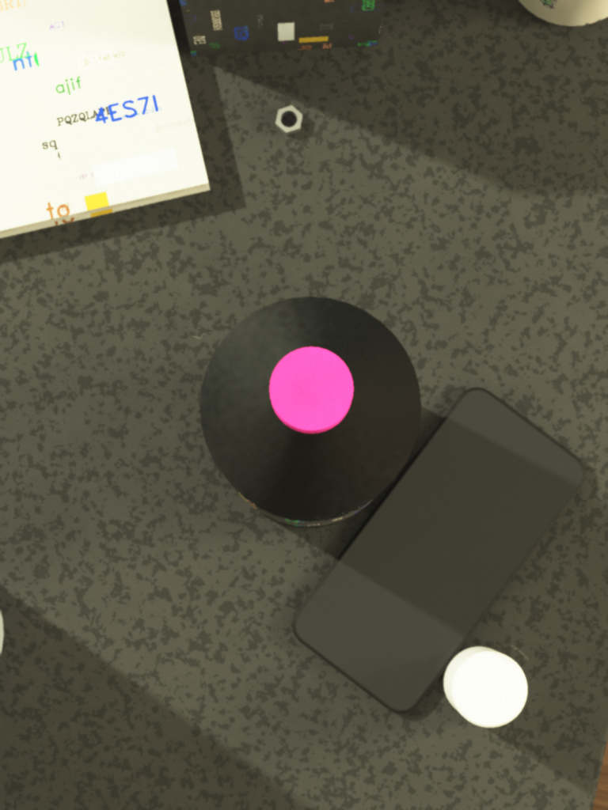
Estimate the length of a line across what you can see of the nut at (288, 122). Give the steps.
Actual span ≈ 1.6 cm
Opposite edges: (286, 134), (292, 105)
Span in the image = √((292 − 286)² + (134 − 105)²) = 30 px
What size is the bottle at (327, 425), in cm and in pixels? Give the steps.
Actual span ≈ 8.7 cm
Opposite edges: (232, 329), (387, 485)
Span in the image = √((387 − 232)² + (485 − 329)²) = 220 px
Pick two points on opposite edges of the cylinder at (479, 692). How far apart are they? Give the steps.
Actual span ≈ 3.5 cm
Opposite edges: (462, 714), (509, 658)
Span in the image = √((509 − 462)² + (714 − 658)²) = 73 px
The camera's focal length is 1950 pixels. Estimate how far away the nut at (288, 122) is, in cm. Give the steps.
Depth = focal length × actual span / span in the image = 1950 × 1.6 / 30 = 104.0 cm
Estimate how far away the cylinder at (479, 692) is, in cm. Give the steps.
Depth = focal length × actual span / span in the image = 1950 × 3.5 / 73 = 93.5 cm
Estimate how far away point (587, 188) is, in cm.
101.6
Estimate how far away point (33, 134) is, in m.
0.998
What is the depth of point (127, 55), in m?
1.001
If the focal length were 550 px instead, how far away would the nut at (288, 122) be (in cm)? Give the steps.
Depth = focal length × actual span / span in the image = 550 × 1.6 / 30 = 29.3 cm
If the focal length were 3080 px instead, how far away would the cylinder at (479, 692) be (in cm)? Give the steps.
Depth = focal length × actual span / span in the image = 3080 × 3.5 / 73 = 147.7 cm
